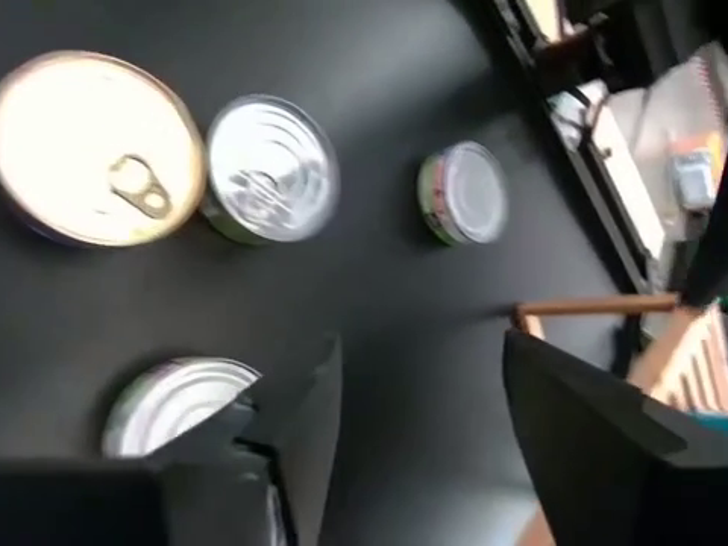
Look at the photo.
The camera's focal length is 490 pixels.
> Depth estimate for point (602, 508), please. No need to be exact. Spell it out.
Seven centimetres
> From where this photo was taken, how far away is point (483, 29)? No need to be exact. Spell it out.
Fifty-one centimetres
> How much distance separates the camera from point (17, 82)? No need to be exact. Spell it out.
Twenty centimetres
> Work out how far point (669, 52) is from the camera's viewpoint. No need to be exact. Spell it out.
Forty-three centimetres
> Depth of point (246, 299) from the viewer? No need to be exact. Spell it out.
Thirty-one centimetres
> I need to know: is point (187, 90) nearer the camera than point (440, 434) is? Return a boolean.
True
